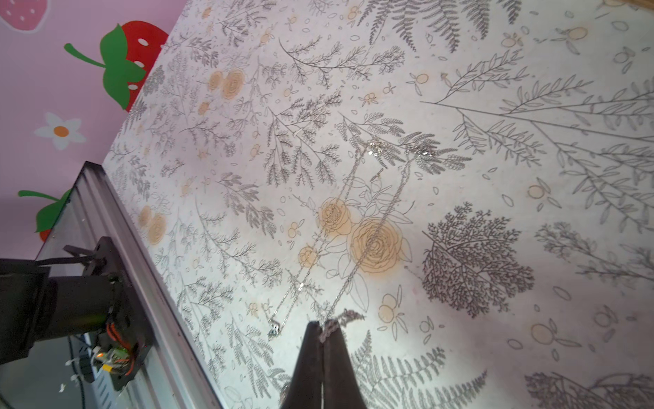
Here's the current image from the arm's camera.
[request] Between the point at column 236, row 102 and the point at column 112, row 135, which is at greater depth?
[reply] the point at column 112, row 135
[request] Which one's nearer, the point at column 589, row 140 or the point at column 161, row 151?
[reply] the point at column 589, row 140
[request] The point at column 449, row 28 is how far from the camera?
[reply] around 18.4 cm
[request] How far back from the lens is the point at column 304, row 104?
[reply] around 23.5 cm
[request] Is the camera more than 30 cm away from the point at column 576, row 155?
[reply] no
